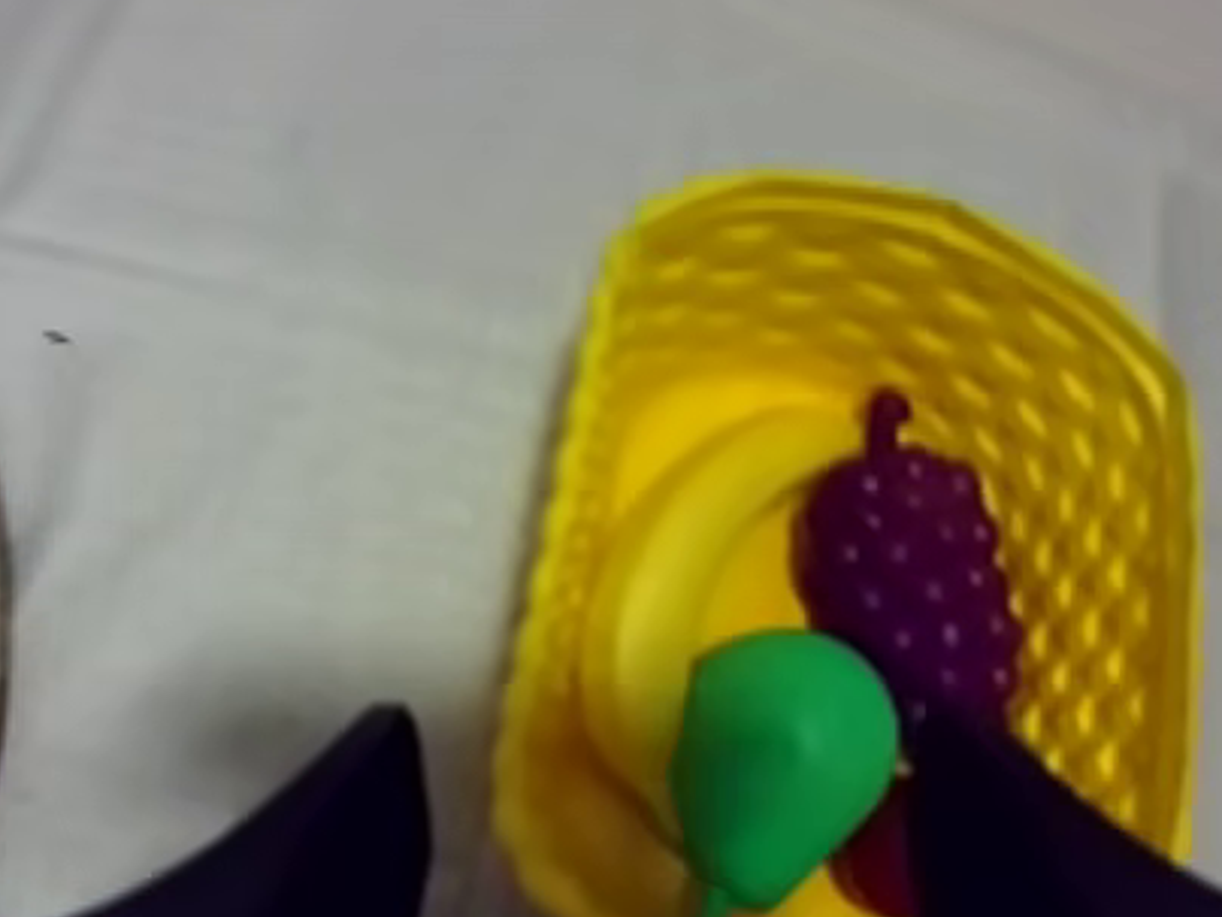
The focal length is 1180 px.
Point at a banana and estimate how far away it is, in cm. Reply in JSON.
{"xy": [763, 455], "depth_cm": 37.2}
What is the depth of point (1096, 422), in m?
0.350
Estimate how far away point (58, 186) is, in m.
0.362
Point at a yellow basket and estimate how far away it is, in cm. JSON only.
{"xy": [800, 289], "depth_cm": 34.9}
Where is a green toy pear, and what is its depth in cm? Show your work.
Location: (784, 736)
Edges: (762, 635), (805, 876)
Apparent span = sqrt((805 - 762)^2 + (876 - 635)^2) = 245 px
Actual span: about 6.8 cm
Distance from the camera = focal length * actual span / apparent span = 1180 * 6.8 / 245 = 32.8 cm
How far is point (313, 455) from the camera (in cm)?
35.8
